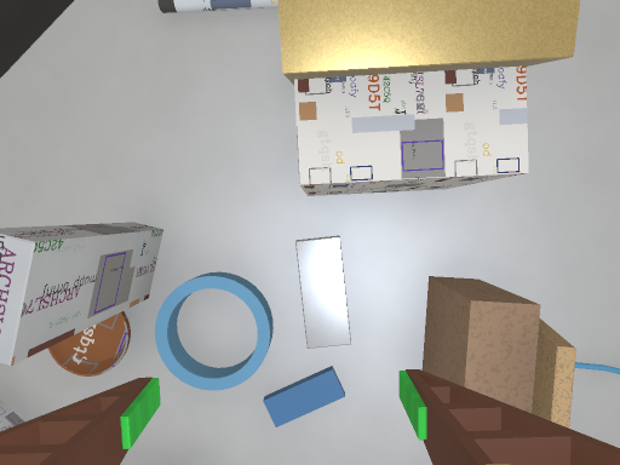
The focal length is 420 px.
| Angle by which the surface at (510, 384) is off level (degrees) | 0 deg |
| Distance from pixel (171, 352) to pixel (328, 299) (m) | 0.139 m |
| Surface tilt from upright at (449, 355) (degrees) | 0 deg |
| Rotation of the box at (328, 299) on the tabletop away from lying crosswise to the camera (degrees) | 84 deg |
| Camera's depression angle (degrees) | 87 deg |
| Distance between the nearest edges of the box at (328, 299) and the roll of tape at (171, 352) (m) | 0.028 m |
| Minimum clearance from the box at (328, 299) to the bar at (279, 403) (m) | 0.022 m |
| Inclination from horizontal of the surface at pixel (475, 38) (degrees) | 14 deg |
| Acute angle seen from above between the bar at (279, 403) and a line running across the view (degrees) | 25 deg |
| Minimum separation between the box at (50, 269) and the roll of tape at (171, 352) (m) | 0.019 m |
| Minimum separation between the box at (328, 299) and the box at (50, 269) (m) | 0.118 m |
